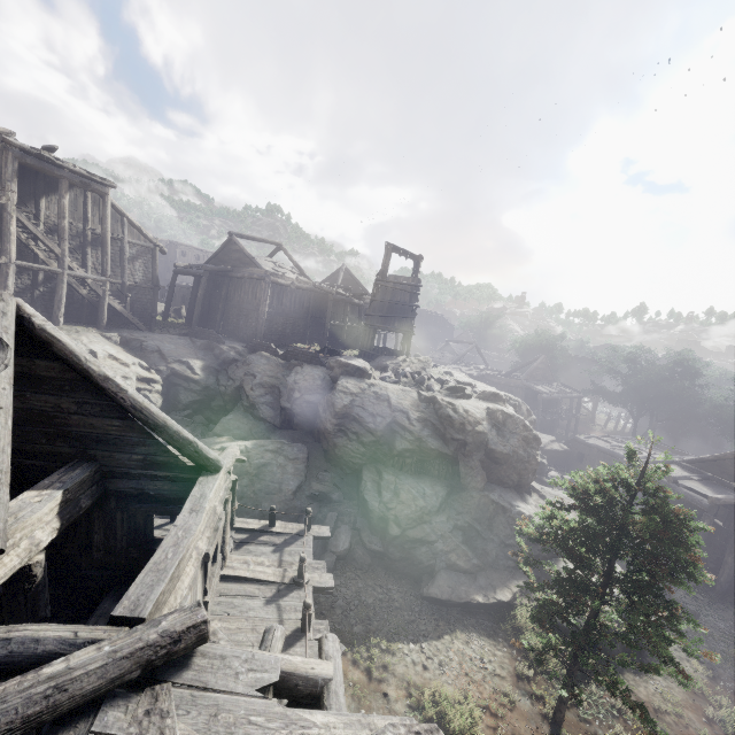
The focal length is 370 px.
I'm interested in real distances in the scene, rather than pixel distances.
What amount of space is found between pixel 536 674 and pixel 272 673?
11465 mm

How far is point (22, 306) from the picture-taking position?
7.11m

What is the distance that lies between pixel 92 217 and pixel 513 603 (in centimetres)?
3039

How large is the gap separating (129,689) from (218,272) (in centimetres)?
3161

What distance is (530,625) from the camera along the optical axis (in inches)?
510

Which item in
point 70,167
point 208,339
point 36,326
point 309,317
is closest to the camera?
point 36,326

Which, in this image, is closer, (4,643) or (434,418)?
(4,643)

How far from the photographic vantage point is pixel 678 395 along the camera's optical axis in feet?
132

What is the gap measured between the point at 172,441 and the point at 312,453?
36.9ft

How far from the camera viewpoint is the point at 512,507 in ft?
52.0

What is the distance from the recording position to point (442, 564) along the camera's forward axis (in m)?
14.3

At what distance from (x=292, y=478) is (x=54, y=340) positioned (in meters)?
11.4

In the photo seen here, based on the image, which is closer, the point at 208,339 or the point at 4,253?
the point at 4,253

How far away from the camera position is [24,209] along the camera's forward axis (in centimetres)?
1975

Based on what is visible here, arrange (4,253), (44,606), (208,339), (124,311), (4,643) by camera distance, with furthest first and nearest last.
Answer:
(208,339) > (124,311) > (4,253) > (44,606) > (4,643)

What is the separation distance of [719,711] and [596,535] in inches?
353

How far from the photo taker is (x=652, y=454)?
29562mm

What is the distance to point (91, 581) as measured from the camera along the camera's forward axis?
855 cm

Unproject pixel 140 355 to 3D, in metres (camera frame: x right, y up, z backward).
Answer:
(-13.92, 0.74, -22.55)

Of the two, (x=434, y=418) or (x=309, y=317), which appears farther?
(x=309, y=317)

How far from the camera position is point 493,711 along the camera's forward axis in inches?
397

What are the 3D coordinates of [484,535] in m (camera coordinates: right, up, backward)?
(4.93, -7.11, -15.54)

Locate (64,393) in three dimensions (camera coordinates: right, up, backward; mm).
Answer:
(-6189, -528, -7516)
